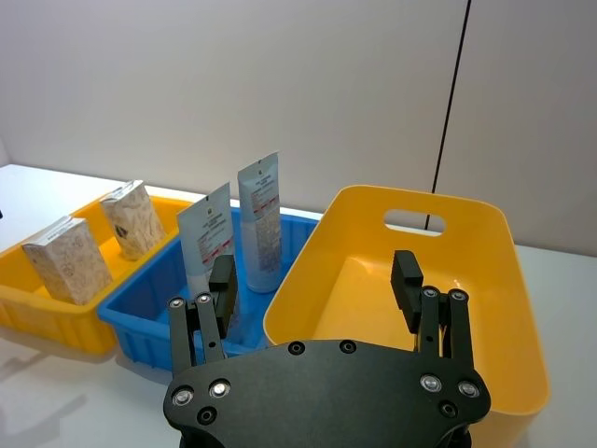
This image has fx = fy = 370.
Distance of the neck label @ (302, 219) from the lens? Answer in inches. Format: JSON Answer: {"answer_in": null}
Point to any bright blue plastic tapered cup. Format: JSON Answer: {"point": null}
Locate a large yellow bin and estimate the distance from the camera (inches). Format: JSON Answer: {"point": [485, 271], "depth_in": 15.7}
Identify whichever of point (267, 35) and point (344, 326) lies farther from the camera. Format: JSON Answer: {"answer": "point (267, 35)"}
